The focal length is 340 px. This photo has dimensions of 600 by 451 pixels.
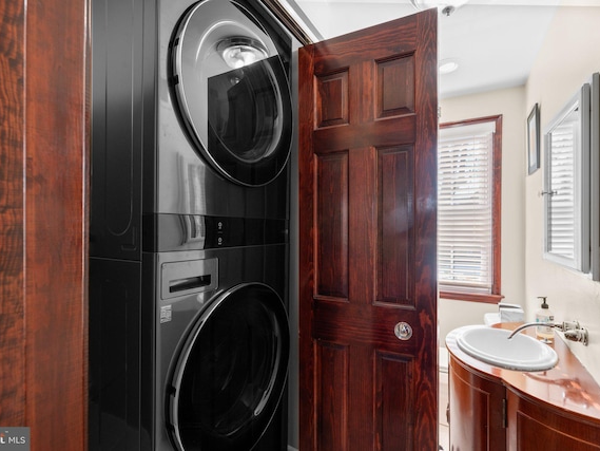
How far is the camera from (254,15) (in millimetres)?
1333

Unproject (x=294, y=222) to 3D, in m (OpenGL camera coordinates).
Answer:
(-0.03, 0.02, -1.61)

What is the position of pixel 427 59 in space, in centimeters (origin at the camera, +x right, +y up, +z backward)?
(47, 61, -129)

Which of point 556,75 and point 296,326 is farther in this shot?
point 556,75

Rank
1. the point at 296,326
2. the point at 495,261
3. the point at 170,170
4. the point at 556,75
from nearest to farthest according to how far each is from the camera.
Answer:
the point at 170,170 < the point at 296,326 < the point at 556,75 < the point at 495,261

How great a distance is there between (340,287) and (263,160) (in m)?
0.62

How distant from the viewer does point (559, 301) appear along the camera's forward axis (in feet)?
6.52

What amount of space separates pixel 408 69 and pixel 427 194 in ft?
1.62

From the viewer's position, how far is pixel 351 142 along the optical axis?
4.68 ft

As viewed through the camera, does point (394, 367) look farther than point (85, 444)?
Yes

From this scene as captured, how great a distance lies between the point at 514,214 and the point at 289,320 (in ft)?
7.83

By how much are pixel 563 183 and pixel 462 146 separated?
1.47 meters

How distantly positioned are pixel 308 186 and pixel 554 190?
1501 mm

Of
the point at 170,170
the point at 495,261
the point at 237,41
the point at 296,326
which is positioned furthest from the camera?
the point at 495,261

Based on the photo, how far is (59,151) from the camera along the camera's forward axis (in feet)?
1.63

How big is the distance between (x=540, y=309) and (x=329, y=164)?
6.35 feet

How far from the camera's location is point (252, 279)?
128 centimetres

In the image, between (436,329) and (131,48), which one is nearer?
(131,48)

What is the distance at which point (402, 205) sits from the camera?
1.35 meters

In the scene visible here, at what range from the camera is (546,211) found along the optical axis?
2.12 meters

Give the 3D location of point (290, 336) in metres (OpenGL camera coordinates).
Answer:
(-0.05, -0.52, -1.61)

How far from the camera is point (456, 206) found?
3.25 meters

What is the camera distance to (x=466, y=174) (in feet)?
10.5
